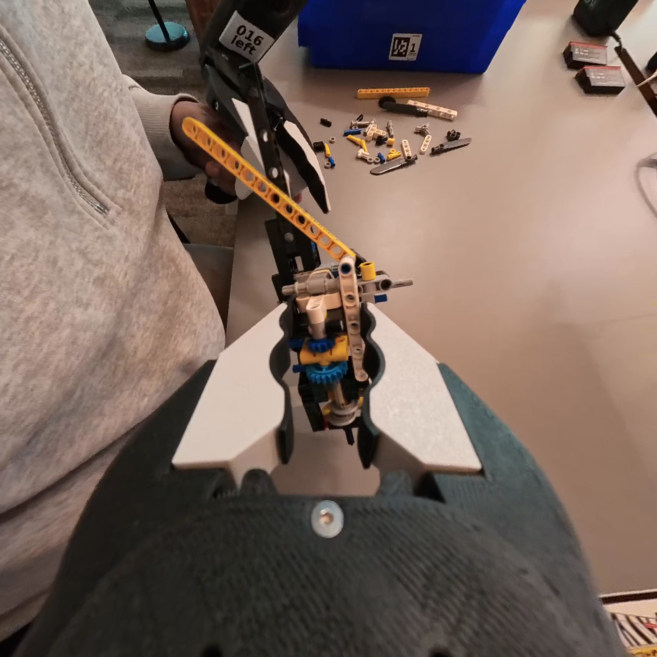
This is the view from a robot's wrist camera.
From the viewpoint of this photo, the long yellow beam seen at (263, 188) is 14.6 centimeters away.
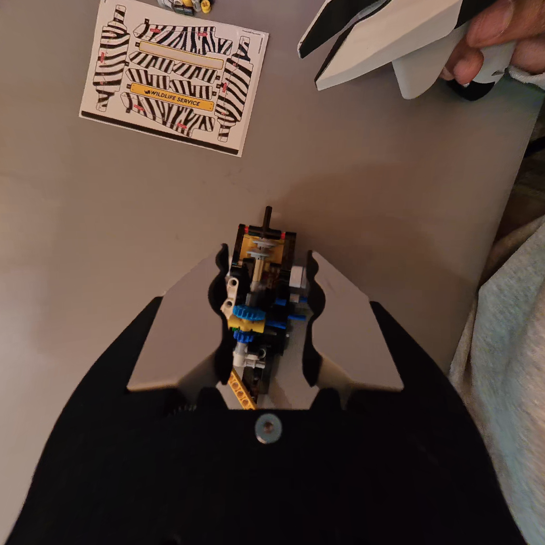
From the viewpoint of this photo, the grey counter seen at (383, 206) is 20.2 centimeters away.
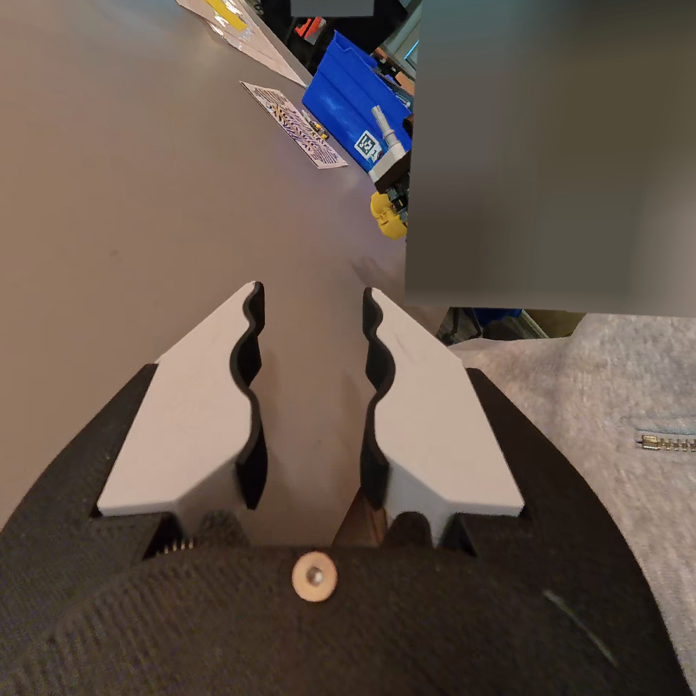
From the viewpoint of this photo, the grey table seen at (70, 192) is 17.4 centimeters away.
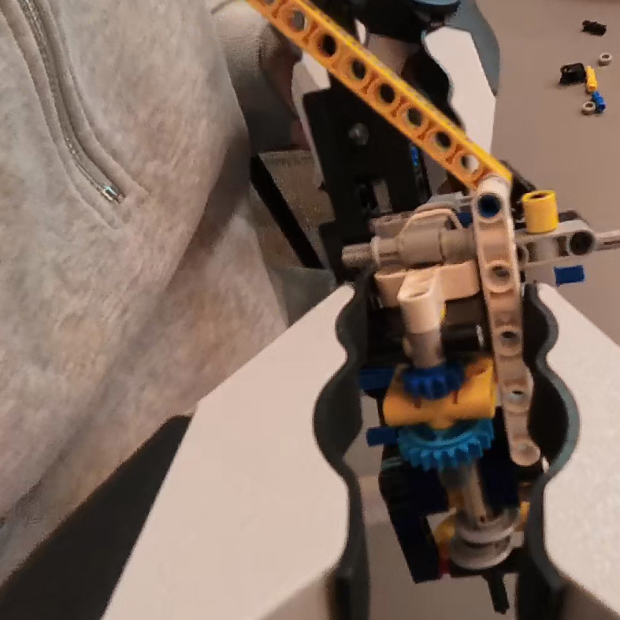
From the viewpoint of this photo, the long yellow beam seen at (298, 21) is 15.0 centimeters away.
